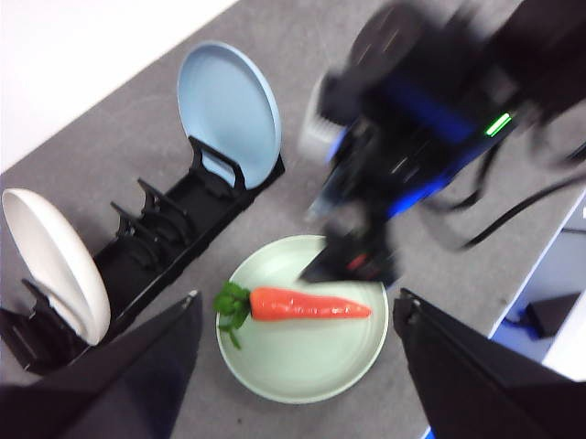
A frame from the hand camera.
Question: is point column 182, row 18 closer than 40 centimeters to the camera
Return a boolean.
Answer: False

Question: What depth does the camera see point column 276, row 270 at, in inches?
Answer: 20.8 inches.

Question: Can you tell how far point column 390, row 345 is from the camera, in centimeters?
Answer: 46.6 centimeters.

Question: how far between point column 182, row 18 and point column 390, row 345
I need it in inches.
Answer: 29.3 inches.

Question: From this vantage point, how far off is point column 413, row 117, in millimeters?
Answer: 244 millimeters.

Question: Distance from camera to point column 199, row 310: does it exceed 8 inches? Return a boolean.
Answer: False

